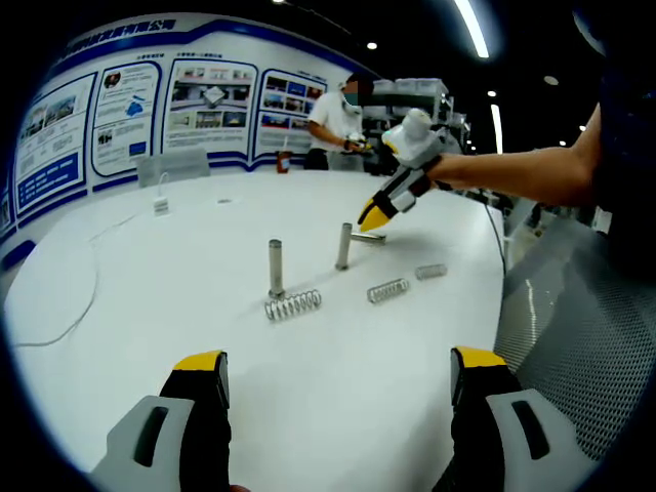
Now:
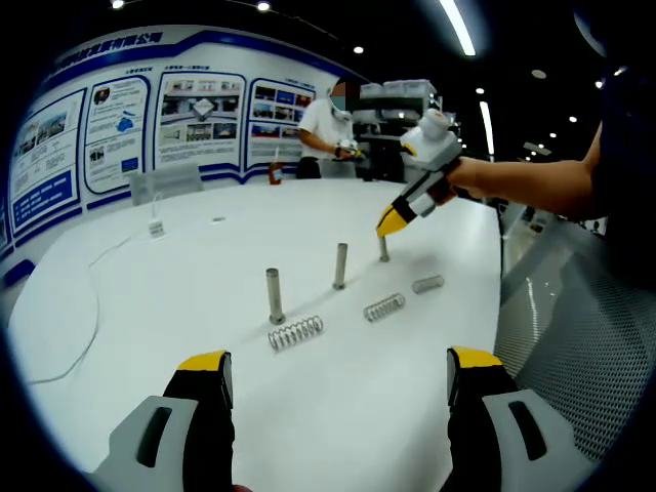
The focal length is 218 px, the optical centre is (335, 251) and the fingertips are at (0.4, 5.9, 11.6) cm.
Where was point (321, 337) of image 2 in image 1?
[320, 312]
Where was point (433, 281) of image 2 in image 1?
[436, 269]
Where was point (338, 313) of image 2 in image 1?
[340, 292]
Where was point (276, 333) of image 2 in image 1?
[273, 303]
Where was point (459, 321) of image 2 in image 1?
[461, 312]
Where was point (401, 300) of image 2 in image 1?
[405, 285]
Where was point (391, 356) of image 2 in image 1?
[392, 338]
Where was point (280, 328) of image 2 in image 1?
[278, 300]
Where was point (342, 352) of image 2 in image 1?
[342, 329]
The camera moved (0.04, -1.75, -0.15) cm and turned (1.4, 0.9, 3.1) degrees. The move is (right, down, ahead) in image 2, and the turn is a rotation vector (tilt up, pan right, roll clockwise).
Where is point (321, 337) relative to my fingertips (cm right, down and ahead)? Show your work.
In image 1: (320, 312)
Lens distortion: too large to triangulate
Depth ≈ 19.4 cm
Right of the camera ≈ -1.3 cm
Down from the camera ≈ 8.1 cm
Offset = (right, down, depth) - fingertips = (-1.3, 8.1, 19.4) - (0.4, 5.9, 11.6) = (-1.7, 2.2, 7.8) cm
Would the fingertips close on that exact spot? no
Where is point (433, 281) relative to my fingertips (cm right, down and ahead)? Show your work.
In image 1: (436, 269)
Lens distortion: too large to triangulate
Depth ≈ 27.9 cm
Right of the camera ≈ 13.6 cm
Down from the camera ≈ 4.2 cm
Offset = (right, down, depth) - fingertips = (13.6, 4.2, 27.9) - (0.4, 5.9, 11.6) = (13.2, -1.7, 16.3) cm
Would the fingertips close on that exact spot? no
